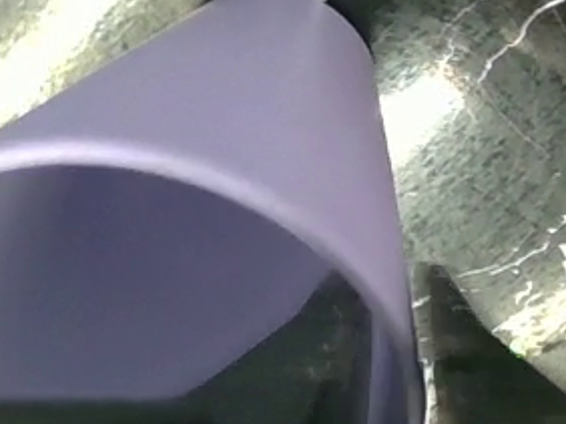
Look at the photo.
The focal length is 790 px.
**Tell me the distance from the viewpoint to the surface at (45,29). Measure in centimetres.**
Estimated at 23.1 cm.

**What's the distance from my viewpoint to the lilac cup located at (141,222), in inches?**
Looks like 7.8 in.

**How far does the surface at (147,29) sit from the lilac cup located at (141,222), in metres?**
Looks like 0.063 m.

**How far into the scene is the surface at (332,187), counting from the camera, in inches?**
It's 4.8 in away.

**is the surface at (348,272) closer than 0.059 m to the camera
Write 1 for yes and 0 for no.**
0

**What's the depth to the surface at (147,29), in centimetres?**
The depth is 22.9 cm.

